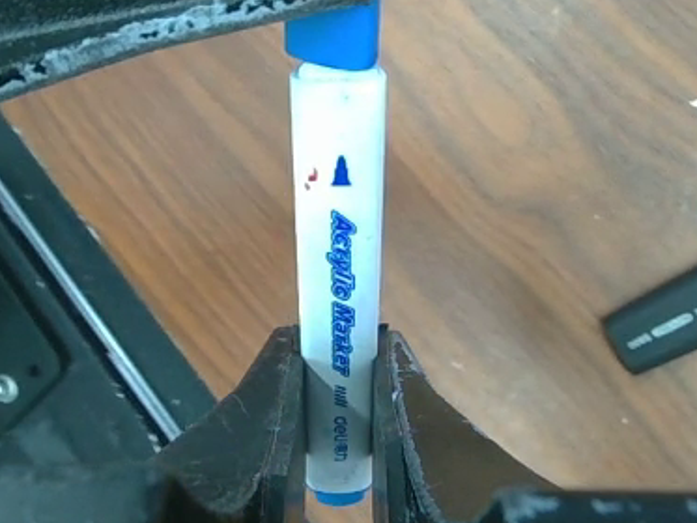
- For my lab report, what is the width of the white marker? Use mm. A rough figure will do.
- 13 millimetres
